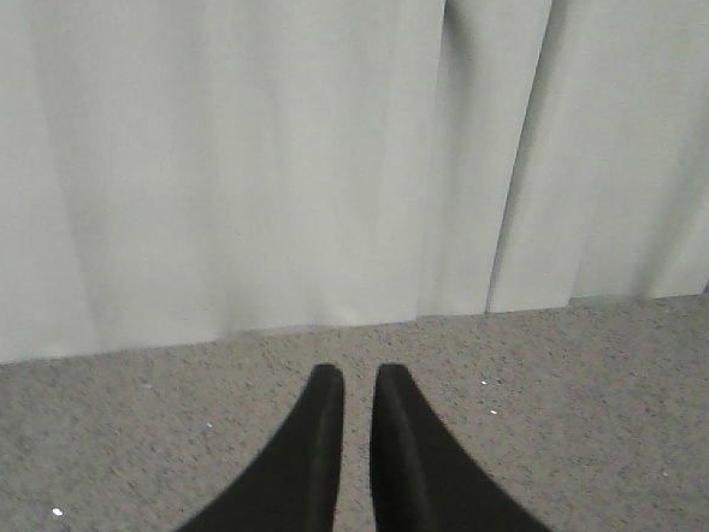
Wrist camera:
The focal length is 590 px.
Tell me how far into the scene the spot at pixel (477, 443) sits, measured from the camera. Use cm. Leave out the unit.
46.9

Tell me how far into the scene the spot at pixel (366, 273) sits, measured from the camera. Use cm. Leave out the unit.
52.4

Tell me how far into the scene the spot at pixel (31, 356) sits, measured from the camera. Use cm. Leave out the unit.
48.5

